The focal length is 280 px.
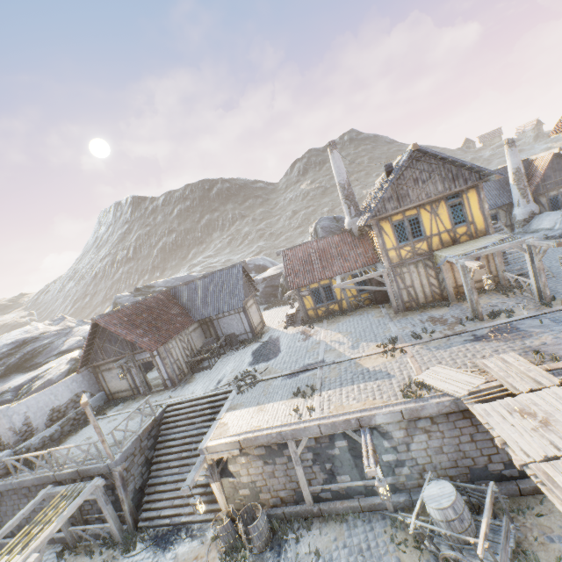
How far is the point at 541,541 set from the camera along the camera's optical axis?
24.8 ft

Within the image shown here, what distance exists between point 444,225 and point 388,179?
13.5 feet

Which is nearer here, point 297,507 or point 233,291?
point 297,507

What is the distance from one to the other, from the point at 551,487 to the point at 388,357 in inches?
287

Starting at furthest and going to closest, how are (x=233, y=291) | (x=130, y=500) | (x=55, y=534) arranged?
1. (x=233, y=291)
2. (x=55, y=534)
3. (x=130, y=500)

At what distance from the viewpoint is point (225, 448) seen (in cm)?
1096

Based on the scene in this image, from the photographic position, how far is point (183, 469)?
1342 centimetres

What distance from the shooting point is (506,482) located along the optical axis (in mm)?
8859

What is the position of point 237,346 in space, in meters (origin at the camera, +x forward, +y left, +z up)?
(22.06, 3.41, -5.14)

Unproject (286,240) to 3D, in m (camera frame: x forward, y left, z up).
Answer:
(75.88, -1.54, 11.03)

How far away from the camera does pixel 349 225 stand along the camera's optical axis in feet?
69.5

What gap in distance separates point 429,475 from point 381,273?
10615 mm

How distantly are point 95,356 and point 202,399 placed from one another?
8706mm

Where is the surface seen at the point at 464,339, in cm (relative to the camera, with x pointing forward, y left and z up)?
(1208, -787, -251)

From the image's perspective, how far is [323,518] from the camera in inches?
400

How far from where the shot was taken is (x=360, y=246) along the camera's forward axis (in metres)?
20.7

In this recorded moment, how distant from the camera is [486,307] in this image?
14094mm

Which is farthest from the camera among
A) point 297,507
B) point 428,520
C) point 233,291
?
point 233,291

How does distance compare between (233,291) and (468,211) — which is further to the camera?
(233,291)

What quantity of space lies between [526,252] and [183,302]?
2222 centimetres

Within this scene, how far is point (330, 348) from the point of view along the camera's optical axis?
52.1 ft

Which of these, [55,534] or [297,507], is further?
[55,534]

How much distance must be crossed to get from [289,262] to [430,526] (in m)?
17.1
